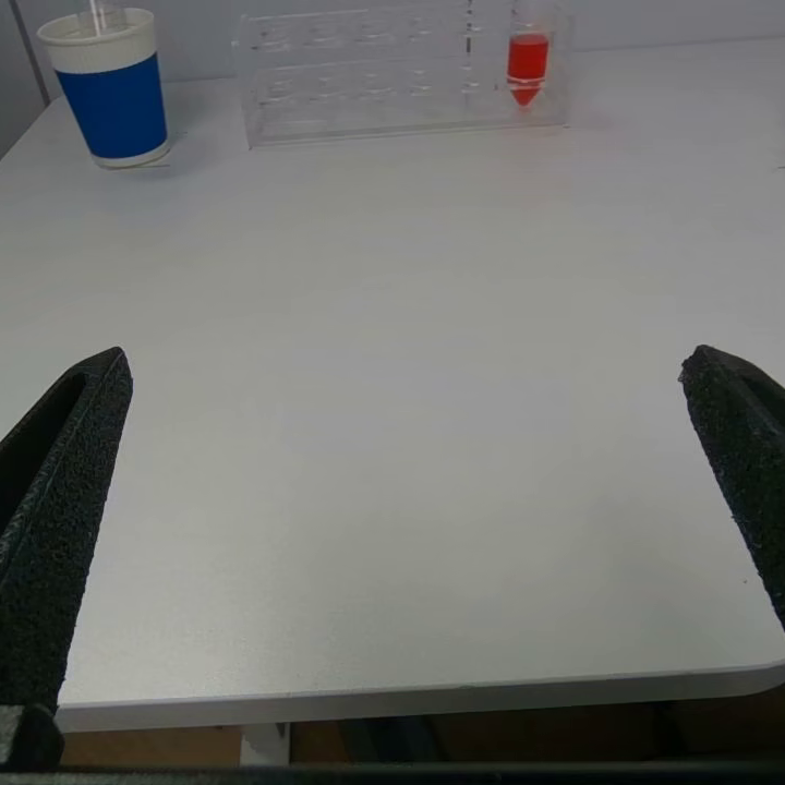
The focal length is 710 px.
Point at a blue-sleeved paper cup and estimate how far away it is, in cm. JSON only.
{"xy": [103, 50], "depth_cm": 46.3}
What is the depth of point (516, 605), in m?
0.232
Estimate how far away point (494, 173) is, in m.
0.473
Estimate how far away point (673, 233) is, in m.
0.400
